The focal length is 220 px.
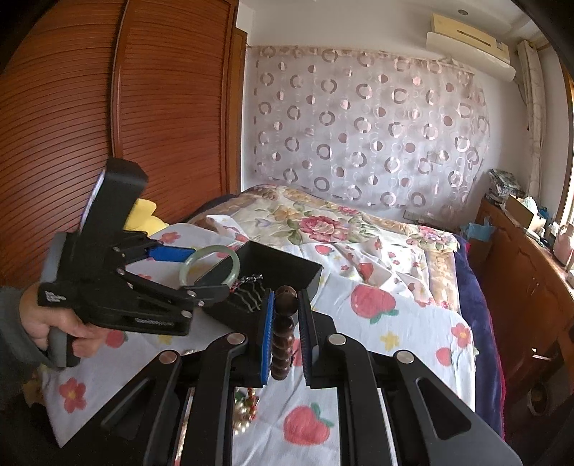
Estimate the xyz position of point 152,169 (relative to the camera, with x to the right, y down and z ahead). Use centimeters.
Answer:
(-61.0, -33.2, 83.6)

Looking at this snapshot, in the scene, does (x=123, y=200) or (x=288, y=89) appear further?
(x=288, y=89)

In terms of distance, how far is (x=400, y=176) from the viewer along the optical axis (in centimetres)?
172.8

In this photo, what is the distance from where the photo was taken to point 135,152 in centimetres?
71.6

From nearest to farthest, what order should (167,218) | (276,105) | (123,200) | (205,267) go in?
(123,200), (205,267), (167,218), (276,105)

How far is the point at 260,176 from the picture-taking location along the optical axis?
2302 millimetres

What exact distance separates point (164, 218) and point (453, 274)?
143.5 cm

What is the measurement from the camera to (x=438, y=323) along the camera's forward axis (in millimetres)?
277

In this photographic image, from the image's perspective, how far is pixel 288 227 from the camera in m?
1.10

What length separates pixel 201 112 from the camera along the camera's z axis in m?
0.98

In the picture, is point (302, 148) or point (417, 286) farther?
point (302, 148)

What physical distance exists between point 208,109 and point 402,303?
1.26 m

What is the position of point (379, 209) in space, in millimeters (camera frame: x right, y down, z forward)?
(889, -306, 1953)

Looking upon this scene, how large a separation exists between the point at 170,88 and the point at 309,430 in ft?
3.98

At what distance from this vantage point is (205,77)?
0.89 metres

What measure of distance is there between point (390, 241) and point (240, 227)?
0.75m

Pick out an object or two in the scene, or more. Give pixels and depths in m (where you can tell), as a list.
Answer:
- box (316, 283): 0.308 m
- bangle (210, 251)
- wooden wardrobe (108, 108)
- dark bead bracelet (283, 333)

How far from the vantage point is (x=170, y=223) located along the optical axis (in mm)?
1039
